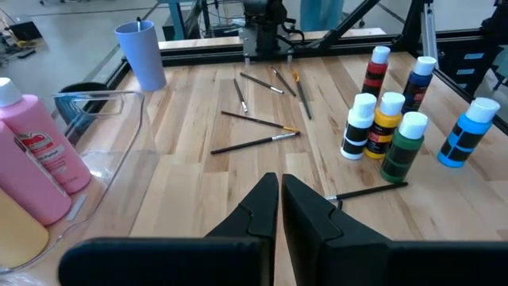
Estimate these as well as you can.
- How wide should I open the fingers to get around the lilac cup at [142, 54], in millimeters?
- About 67 mm
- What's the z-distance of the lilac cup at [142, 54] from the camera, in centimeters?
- About 52.0 cm
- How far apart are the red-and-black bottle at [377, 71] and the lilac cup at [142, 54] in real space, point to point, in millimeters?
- About 456 mm
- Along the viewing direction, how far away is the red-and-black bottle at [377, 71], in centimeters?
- About 45.8 cm
